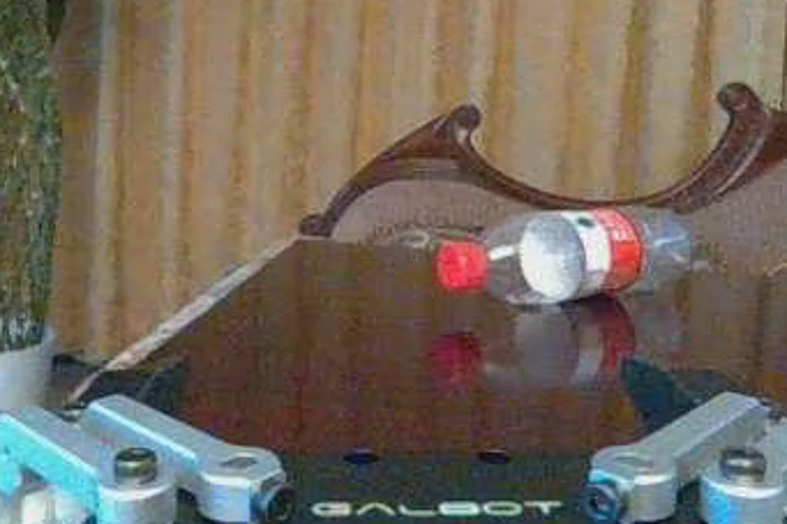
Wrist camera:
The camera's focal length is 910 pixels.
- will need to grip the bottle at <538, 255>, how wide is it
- around 6.0 cm
